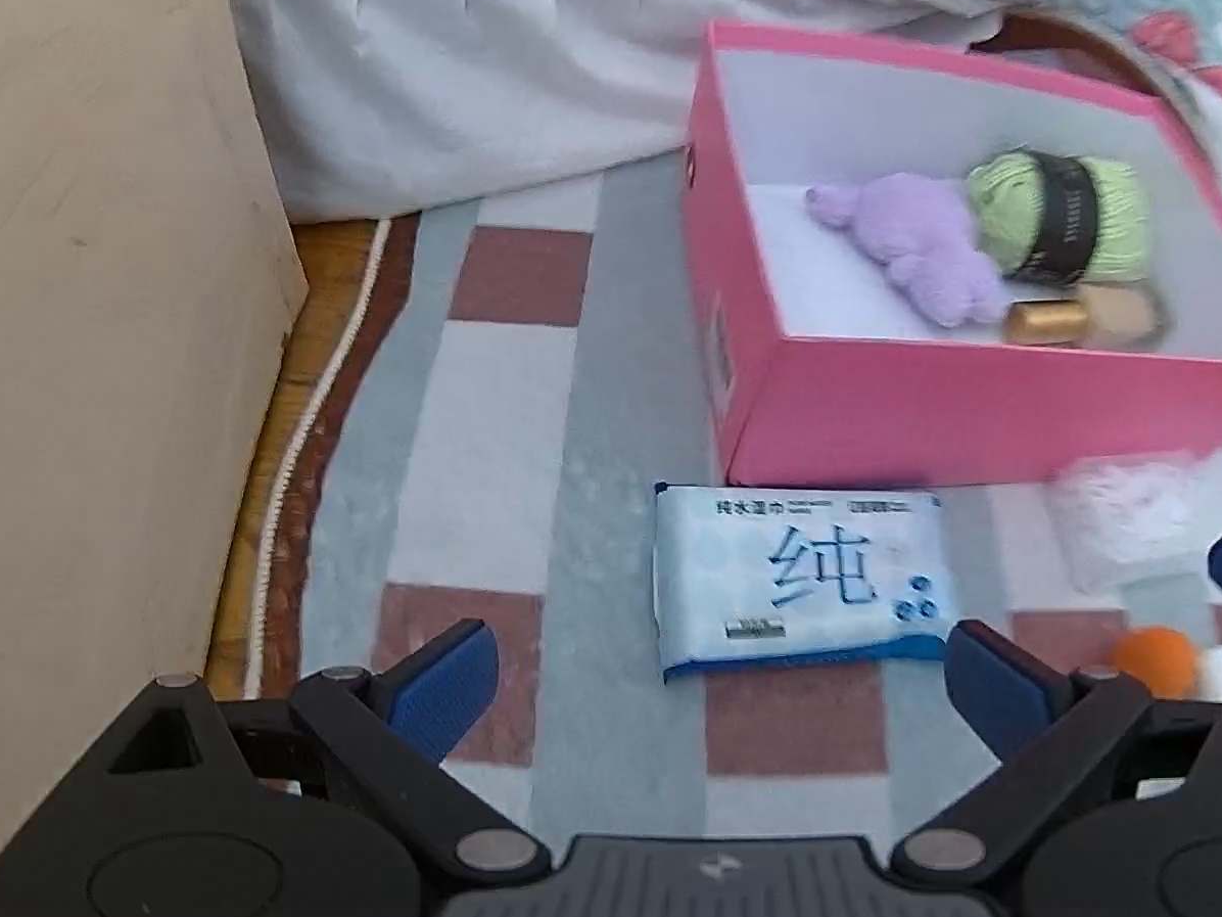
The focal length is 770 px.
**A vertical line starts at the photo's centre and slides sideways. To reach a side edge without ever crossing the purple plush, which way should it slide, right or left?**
left

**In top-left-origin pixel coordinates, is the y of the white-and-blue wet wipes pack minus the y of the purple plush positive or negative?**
positive

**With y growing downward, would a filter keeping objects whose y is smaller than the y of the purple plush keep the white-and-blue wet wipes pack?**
no

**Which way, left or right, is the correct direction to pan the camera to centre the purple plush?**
right

